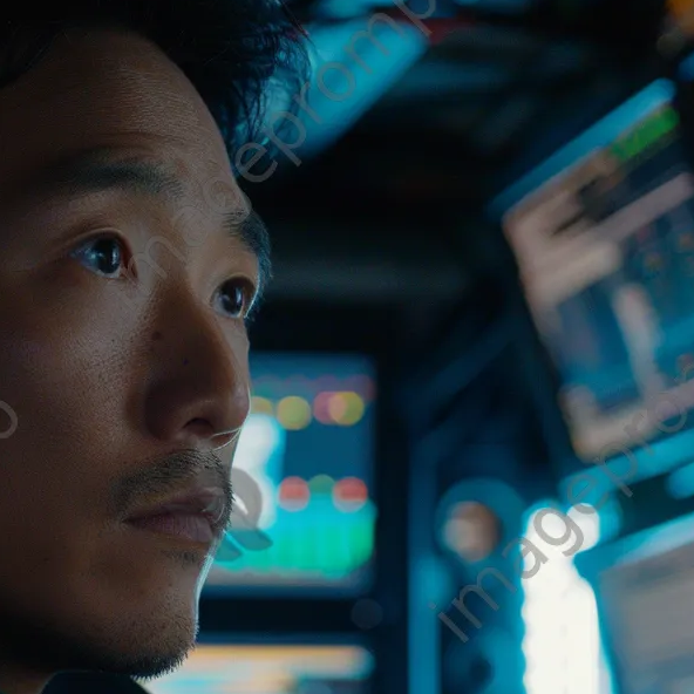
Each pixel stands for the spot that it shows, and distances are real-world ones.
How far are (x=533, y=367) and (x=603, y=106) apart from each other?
57 centimetres

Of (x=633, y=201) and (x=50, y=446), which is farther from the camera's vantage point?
(x=633, y=201)

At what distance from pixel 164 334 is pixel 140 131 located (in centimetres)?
17

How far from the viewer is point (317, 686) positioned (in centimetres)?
357

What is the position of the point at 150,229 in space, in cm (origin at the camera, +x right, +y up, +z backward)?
(-15, 9, -111)

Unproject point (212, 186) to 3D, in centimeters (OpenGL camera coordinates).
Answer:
(-11, 13, -119)

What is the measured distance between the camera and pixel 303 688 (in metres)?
3.56

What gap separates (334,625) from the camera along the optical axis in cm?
361

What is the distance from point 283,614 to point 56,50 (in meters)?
2.57

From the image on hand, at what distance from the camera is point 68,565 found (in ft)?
3.34

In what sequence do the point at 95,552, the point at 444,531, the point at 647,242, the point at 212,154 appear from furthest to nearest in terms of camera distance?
the point at 444,531
the point at 647,242
the point at 212,154
the point at 95,552

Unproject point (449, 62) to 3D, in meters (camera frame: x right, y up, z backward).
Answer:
(0.22, 0.61, -3.13)

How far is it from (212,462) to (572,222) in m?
1.79

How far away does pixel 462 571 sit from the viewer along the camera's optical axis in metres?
3.83

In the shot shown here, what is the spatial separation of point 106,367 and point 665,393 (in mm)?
1651

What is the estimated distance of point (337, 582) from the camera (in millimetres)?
3631

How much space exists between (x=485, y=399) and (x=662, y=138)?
4.84 ft

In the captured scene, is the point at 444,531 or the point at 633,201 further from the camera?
the point at 444,531

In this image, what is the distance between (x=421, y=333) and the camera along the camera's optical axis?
154 inches

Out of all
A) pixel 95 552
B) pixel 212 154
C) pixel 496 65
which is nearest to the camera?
pixel 95 552

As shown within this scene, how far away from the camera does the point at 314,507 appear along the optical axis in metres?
3.65

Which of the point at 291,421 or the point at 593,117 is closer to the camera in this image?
the point at 593,117

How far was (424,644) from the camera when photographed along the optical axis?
12.0 feet
